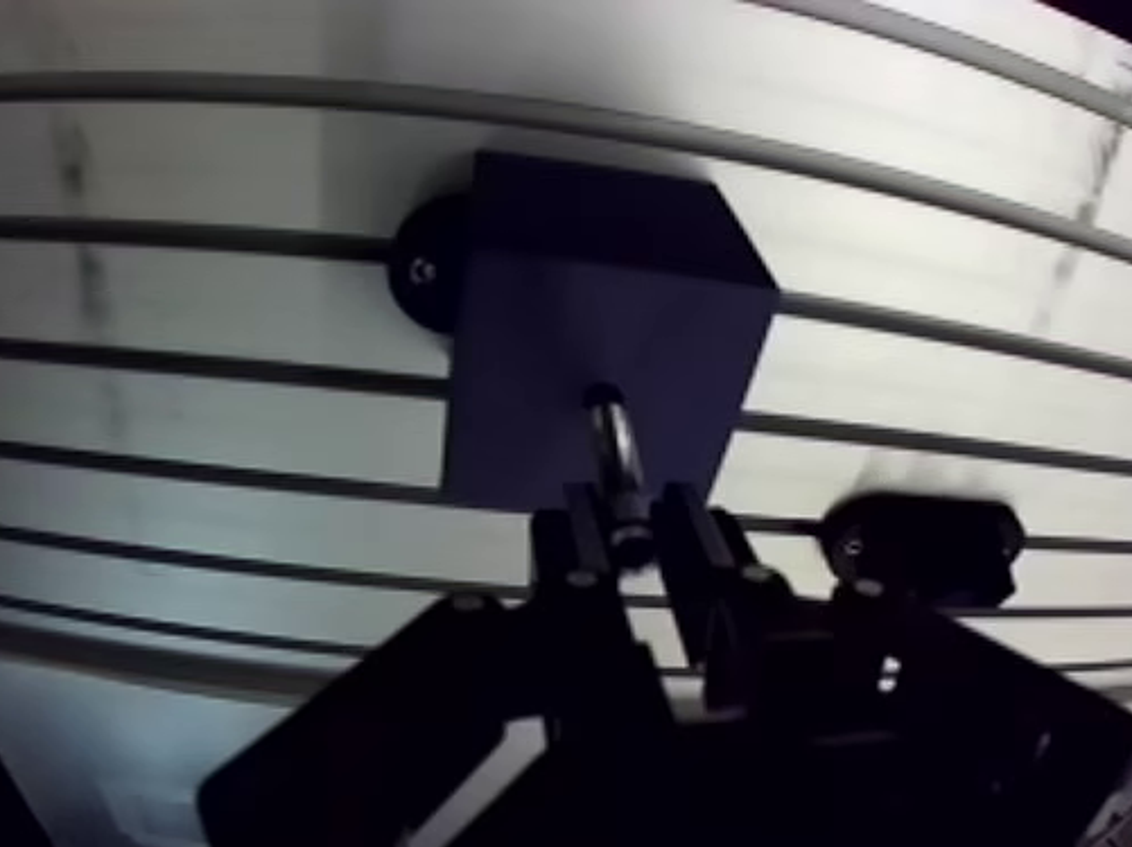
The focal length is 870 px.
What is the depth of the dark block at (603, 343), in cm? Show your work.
Actual size ≈ 7.4 cm
Edges: (458, 326), (754, 362)
Size in the image = √((754 − 458)² + (362 − 326)²) = 298 px
Distance from the camera = focal length × actual size / size in the image = 870 × 7.4 / 298 = 21.6 cm
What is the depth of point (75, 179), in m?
0.249
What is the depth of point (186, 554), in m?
0.357
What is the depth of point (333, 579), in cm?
36.1
